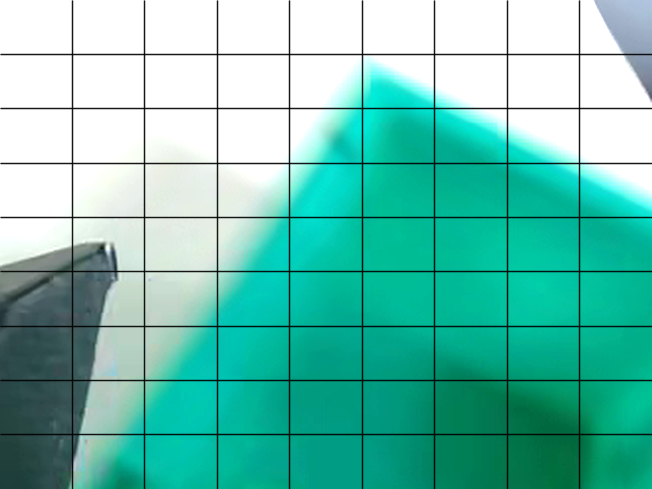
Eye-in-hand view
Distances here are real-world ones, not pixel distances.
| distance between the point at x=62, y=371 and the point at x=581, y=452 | 7 inches |
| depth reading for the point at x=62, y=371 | 3 inches |
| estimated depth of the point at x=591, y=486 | 9 inches |
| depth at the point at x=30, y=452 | 3 inches |
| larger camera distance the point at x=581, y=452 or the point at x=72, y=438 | the point at x=581, y=452 |
